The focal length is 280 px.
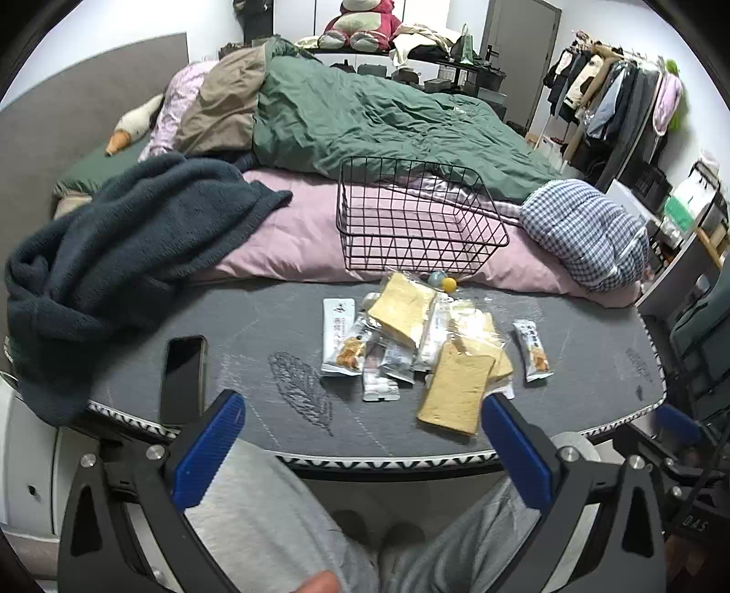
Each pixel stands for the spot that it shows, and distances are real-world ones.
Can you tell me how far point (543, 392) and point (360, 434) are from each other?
29.9cm

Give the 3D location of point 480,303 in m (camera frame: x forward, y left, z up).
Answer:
(0.466, -0.207, 0.001)

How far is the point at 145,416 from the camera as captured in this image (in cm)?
31.7

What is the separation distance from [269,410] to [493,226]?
0.561m

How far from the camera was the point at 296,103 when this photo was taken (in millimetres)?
631

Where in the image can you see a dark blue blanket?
[114, 255]

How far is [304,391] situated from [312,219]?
340 mm

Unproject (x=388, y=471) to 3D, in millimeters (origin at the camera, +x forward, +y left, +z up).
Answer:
(323, -33, -222)

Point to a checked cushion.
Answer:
(583, 227)

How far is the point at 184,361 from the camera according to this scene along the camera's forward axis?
0.375 m

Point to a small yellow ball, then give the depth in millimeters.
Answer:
(450, 284), 460 millimeters

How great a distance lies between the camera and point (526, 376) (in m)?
0.381

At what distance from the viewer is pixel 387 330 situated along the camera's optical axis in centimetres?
38.6

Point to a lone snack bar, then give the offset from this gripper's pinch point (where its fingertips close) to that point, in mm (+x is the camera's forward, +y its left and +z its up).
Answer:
(531, 349), offset (268, -278, -40)

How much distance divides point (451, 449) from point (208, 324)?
42.8 centimetres

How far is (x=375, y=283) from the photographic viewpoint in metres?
0.500

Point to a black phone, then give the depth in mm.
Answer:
(182, 378), 356 mm

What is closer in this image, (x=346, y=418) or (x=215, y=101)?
(x=346, y=418)

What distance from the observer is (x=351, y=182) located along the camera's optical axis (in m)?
0.631

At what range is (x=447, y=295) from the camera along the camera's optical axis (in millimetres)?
471

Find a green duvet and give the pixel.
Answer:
(388, 119)

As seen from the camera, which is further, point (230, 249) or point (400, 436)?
point (230, 249)
